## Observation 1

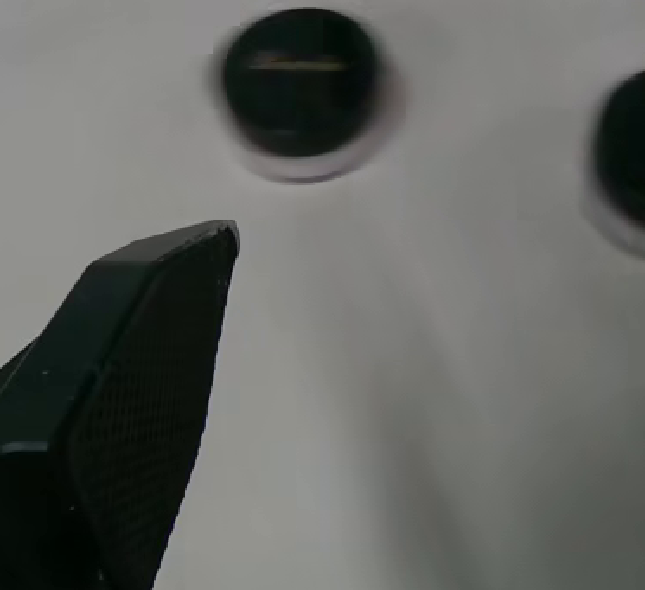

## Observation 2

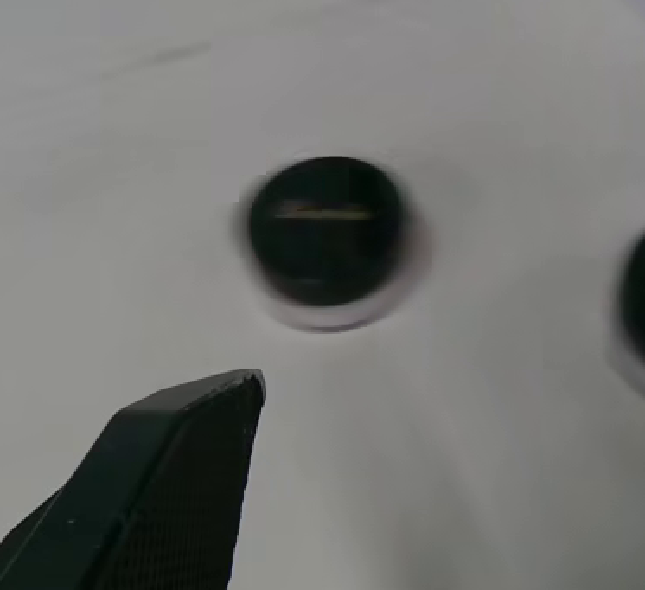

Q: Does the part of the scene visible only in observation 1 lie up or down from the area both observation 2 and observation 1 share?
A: down
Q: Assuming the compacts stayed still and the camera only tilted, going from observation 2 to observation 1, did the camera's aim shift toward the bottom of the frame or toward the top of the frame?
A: toward the bottom of the frame
